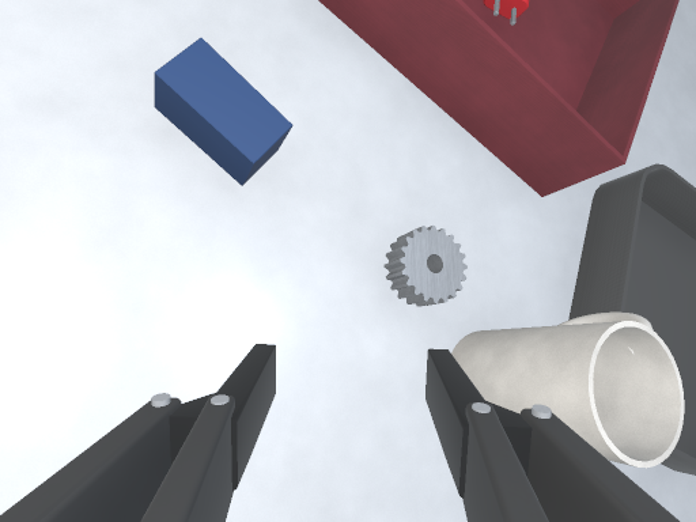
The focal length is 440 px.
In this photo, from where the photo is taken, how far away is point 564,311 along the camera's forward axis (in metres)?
0.370

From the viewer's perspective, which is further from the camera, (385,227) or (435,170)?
(435,170)

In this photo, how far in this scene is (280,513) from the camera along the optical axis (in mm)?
252

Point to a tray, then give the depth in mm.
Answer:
(653, 272), 422 mm

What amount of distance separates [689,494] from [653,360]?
9.69 inches

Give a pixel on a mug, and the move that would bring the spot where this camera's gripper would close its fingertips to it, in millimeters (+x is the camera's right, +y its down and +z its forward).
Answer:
(564,381), offset (109, 20, 60)

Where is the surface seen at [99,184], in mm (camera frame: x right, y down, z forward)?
(-140, -43, 247)

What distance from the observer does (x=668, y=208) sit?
433 millimetres

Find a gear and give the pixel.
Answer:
[415, 271]

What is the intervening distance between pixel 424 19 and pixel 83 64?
21.7cm

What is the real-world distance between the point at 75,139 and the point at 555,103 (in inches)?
12.02

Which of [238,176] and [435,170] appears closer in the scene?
[238,176]

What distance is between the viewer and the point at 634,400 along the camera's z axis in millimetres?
256

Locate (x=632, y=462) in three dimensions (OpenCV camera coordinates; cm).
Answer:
(13.7, 9.7, 21.2)

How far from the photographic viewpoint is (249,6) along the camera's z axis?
1.004 ft

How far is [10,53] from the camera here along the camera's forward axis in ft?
0.792

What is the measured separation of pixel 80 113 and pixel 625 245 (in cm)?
39.7

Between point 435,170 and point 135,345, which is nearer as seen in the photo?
point 135,345

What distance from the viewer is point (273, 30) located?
310 millimetres

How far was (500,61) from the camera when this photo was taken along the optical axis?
299 mm

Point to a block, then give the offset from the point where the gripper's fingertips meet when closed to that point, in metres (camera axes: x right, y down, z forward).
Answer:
(219, 110), offset (-0.072, -0.124, 0.081)
